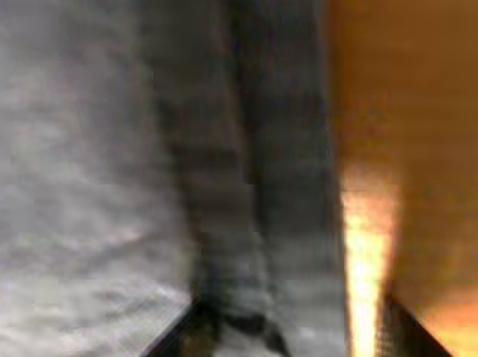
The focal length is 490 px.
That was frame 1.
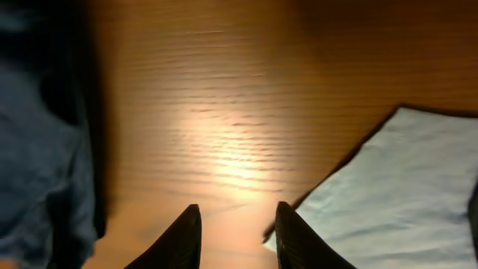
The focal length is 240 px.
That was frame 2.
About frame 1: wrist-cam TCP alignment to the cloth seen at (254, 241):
left: 0.7 centimetres / up: 2.3 centimetres
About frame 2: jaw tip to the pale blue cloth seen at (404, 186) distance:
14.6 centimetres
